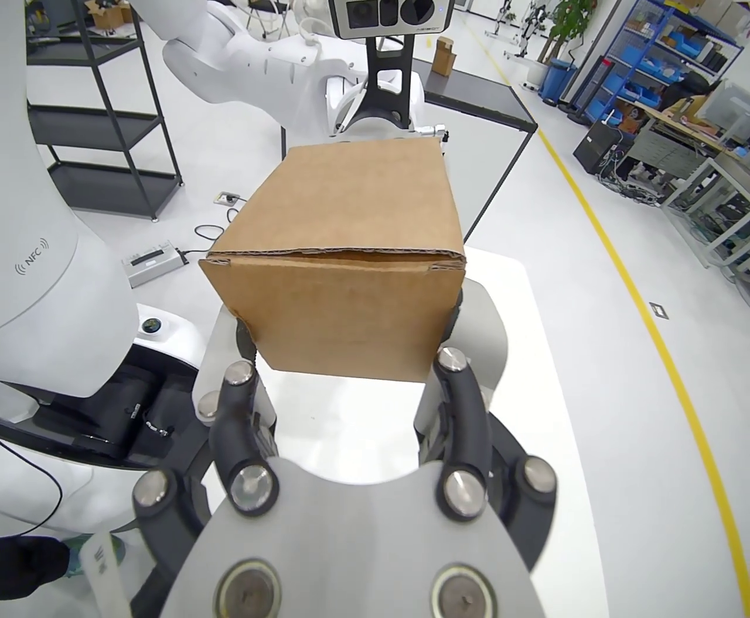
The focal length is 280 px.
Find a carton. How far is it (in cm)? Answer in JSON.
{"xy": [339, 291], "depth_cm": 9.6}
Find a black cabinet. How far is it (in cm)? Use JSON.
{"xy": [481, 106], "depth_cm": 74.7}
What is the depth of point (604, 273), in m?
1.860
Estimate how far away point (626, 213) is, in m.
2.442
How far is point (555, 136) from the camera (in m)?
3.252
